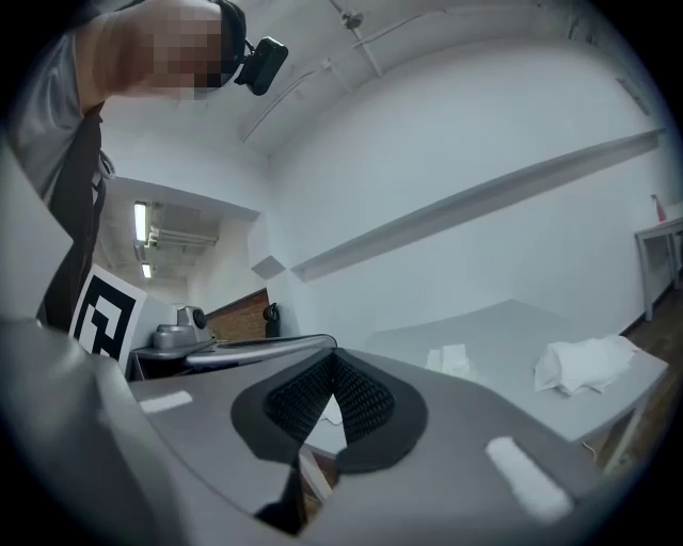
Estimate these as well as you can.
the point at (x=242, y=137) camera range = 4.9 feet.
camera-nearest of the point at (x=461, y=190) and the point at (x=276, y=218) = The point at (x=461, y=190).
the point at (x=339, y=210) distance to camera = 4.2 feet.
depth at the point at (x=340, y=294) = 4.8 feet.
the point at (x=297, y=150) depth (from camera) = 5.1 feet.
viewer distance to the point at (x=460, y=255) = 3.1 feet.
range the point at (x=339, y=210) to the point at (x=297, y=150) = 3.4 feet.
